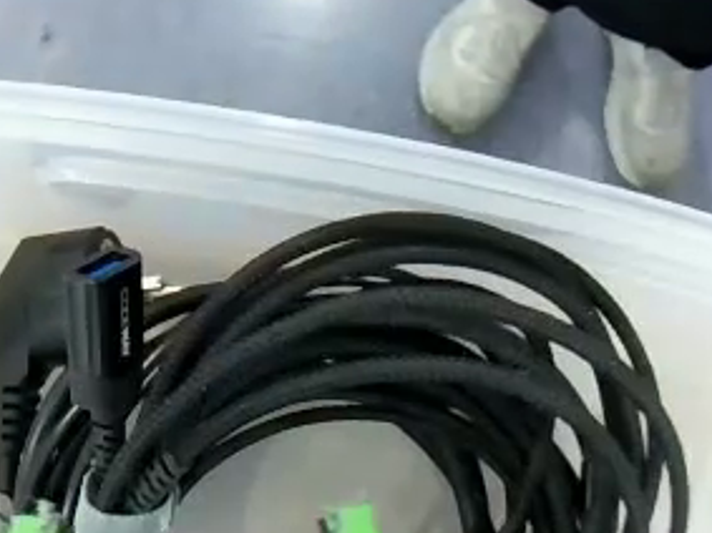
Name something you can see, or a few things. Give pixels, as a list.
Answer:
- cables (403, 451)

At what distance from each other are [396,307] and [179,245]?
63 mm

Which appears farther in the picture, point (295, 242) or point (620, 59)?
point (620, 59)

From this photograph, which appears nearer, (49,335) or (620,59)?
(49,335)

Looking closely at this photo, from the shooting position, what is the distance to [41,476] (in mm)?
213

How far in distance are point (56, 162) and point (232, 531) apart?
131 mm

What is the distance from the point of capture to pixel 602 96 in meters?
1.212

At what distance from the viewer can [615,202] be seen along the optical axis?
174 mm

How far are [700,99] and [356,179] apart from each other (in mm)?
1207

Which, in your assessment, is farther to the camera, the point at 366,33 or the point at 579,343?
the point at 366,33

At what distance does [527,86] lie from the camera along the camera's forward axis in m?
1.198

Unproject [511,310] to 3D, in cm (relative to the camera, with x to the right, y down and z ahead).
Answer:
(3.7, 1.0, 21.3)

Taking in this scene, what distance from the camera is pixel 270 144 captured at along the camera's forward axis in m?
0.164

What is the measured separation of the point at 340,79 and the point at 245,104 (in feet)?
0.423

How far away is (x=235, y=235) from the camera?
0.233m

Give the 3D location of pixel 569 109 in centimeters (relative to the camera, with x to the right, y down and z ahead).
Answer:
(29.3, -21.3, 120.6)

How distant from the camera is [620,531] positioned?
8.90 inches

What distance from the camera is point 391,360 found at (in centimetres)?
21.3
